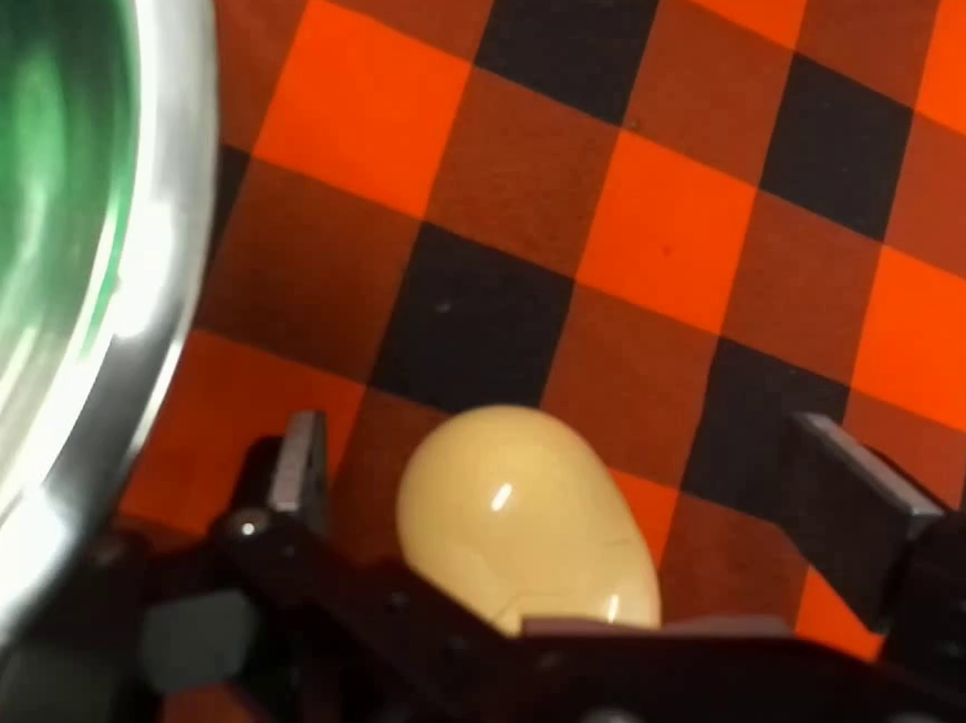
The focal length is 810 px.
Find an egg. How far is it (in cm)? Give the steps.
Position in the image: (526, 513)
Endpoints: (396, 522), (634, 517)
Apparent size = √((634 − 396)² + (522 − 517)²) = 238 px
Physical size ≈ 4.7 cm
Depth = focal length × physical size / apparent size = 810 × 4.7 / 238 = 16.0 cm
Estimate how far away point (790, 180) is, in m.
0.214
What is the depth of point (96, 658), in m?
0.089
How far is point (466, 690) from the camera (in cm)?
8.0
